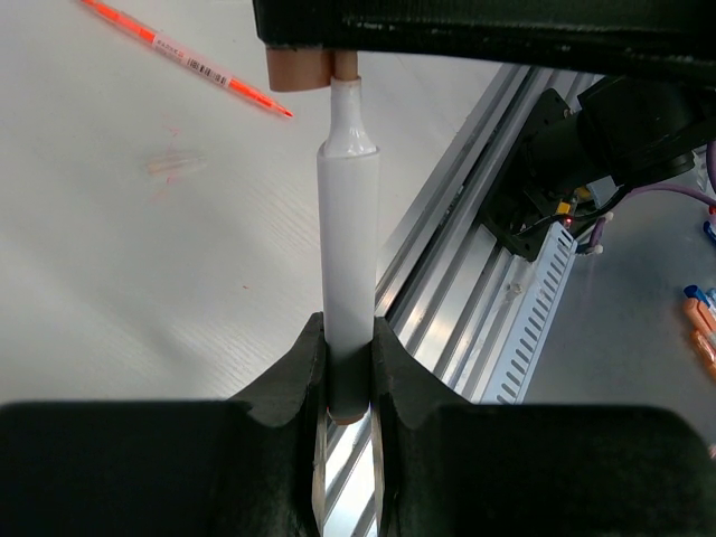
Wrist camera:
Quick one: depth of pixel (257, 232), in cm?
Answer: 27.5 cm
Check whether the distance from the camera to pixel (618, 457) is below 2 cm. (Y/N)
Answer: N
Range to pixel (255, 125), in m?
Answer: 0.289 m
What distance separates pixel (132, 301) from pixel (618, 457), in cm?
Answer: 24.5 cm
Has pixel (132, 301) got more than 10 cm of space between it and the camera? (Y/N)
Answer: Y
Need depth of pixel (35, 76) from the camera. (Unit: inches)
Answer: 9.1 in
